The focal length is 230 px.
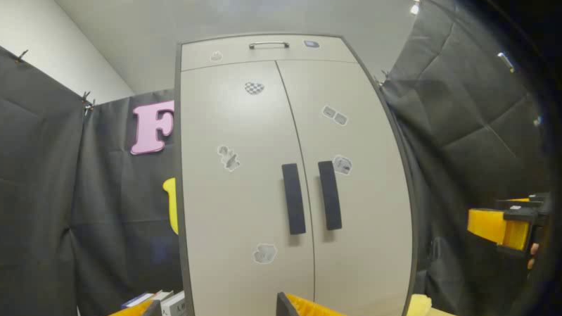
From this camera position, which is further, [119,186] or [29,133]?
[119,186]

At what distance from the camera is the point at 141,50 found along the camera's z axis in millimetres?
1885

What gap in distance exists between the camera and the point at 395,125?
0.549 metres

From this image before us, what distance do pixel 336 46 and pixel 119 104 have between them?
4.102 feet

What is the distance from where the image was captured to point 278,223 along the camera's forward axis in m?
0.439

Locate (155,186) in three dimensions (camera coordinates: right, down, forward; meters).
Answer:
(-0.614, 0.153, 0.977)

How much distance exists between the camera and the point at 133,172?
3.177ft

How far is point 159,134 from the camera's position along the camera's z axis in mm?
1099

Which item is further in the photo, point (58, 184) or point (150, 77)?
point (150, 77)

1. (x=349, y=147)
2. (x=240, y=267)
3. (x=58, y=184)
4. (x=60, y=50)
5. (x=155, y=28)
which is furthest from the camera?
(x=155, y=28)

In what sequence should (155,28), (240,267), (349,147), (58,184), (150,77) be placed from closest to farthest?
(240,267)
(349,147)
(58,184)
(155,28)
(150,77)

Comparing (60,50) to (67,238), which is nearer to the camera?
(67,238)

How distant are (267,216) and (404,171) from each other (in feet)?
1.205

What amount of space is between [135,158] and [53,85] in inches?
28.58

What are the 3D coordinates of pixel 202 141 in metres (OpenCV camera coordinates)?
(-0.173, -0.046, 0.485)

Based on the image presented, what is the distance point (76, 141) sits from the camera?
0.871 m

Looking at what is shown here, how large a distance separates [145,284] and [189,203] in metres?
0.808

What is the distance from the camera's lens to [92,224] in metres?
0.768

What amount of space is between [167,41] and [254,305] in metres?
2.590

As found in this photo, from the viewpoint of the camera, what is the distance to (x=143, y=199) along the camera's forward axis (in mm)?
930

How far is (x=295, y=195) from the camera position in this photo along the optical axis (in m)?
0.424

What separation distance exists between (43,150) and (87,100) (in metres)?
0.609

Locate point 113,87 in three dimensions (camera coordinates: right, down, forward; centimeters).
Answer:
(-171.8, -97.7, 185.6)
